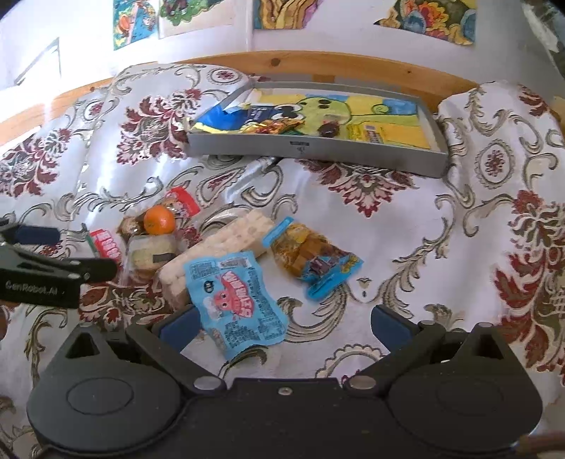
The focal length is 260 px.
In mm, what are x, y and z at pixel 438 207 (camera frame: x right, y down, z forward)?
(163, -38, 248)

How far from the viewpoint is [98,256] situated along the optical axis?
247 mm

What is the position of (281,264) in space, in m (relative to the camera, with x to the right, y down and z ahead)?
(-0.004, 0.019, 0.241)

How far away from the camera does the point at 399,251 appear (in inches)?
9.86

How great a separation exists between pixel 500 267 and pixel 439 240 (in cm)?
8.1

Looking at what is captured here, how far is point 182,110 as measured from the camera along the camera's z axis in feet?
1.280

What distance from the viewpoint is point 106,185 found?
1.003 feet

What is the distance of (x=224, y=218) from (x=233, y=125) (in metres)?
0.213

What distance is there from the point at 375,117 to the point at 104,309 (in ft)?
1.555

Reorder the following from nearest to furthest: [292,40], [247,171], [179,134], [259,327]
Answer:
[259,327]
[247,171]
[179,134]
[292,40]

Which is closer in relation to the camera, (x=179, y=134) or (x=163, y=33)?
(x=179, y=134)

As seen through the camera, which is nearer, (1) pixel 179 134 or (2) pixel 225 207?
(2) pixel 225 207

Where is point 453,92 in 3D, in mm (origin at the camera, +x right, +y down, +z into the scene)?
(345, -309, 394)

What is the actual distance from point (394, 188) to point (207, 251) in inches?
8.17

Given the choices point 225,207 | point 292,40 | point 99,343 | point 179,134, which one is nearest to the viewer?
point 99,343

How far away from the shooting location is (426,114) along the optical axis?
36.6 centimetres

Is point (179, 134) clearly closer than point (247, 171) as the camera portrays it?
No

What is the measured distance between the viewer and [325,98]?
18.22 inches

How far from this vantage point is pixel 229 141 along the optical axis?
330mm

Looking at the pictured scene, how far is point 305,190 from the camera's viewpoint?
0.301m

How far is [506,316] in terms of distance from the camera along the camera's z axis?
14.6 centimetres

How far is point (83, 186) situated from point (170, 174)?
13.6 centimetres
